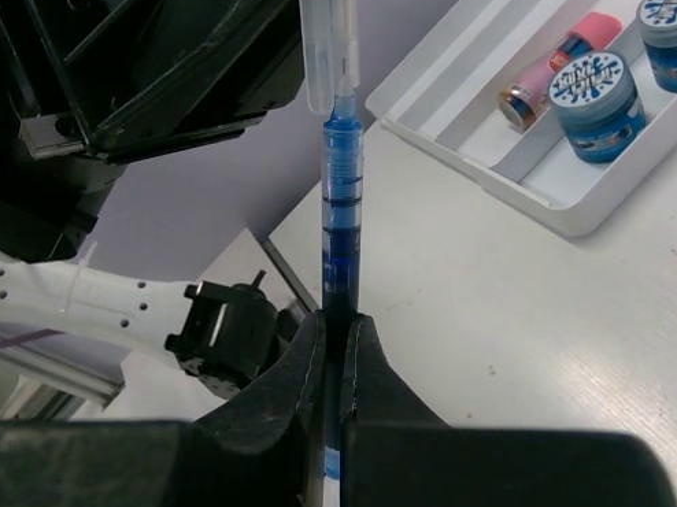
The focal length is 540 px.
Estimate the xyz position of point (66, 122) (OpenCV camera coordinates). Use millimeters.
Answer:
(-77, -37, 155)

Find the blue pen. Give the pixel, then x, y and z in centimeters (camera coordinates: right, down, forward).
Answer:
[341, 196], at (0.1, -1.3, 12.6)

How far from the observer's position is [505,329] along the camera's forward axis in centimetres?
43.3

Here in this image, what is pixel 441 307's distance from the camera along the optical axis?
0.49 m

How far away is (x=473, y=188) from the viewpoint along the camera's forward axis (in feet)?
1.78

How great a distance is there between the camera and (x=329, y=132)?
0.12 meters

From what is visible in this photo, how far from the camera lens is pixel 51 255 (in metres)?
0.29

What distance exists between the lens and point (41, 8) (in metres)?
0.15

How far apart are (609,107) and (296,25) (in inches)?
14.28

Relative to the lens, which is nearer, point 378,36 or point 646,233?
point 646,233

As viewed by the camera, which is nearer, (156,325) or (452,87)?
(156,325)

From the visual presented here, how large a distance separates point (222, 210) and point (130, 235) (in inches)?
4.77

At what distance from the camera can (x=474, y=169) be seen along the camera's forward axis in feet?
1.65

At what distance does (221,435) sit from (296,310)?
53.9cm

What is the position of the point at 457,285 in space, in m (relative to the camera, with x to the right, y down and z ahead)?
(0.109, 0.030, 0.489)

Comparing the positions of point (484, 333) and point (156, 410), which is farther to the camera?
point (156, 410)

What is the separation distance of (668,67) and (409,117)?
281 mm

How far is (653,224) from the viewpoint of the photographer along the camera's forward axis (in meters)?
0.40

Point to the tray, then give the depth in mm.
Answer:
[487,4], 692 mm
